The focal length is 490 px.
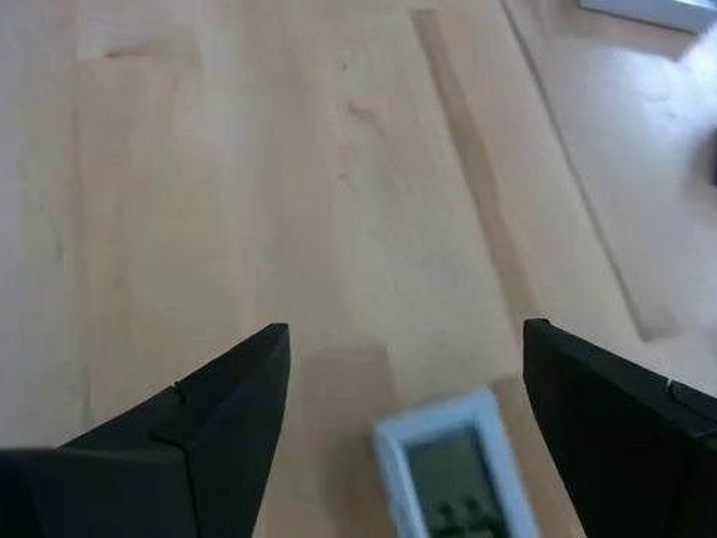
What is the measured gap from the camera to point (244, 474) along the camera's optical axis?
78 millimetres

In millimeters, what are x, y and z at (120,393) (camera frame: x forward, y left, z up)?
(153, 74, -39)

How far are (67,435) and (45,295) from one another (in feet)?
0.150

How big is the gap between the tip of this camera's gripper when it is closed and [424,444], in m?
0.046

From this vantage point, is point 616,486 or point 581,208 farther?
point 581,208

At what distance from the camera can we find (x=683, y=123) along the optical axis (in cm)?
20.2

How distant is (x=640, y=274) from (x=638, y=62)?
9.9 centimetres

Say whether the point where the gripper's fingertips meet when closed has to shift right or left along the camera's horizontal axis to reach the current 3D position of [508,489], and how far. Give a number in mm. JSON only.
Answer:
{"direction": "right", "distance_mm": 29}

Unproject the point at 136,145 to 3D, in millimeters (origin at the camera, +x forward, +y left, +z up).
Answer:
(180, 82, 45)

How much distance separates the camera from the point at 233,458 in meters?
0.073

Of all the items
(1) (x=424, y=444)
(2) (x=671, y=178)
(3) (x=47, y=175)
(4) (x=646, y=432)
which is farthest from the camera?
(2) (x=671, y=178)

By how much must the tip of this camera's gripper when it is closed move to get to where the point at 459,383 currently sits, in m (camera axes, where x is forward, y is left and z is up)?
(0.058, -0.022, -0.022)

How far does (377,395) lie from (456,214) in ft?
0.246

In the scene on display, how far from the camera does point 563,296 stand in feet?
0.595

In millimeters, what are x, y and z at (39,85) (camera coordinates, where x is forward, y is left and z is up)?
(183, 119, 69)

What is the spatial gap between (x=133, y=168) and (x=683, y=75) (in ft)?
0.770

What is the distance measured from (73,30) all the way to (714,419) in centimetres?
23.5

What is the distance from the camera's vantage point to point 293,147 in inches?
7.40

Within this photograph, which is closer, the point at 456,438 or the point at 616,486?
the point at 616,486

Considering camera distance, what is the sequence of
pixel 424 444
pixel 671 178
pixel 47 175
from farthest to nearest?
pixel 671 178 > pixel 47 175 > pixel 424 444

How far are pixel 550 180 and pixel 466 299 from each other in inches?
2.56

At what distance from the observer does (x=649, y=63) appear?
0.691 feet

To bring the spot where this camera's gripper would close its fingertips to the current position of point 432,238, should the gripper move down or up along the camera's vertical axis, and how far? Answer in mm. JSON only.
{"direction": "up", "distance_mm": 29}

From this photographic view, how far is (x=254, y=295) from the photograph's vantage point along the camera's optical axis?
0.552ft

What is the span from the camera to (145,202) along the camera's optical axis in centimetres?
17.4

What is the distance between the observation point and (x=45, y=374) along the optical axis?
0.500 ft

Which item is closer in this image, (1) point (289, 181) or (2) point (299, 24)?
(1) point (289, 181)
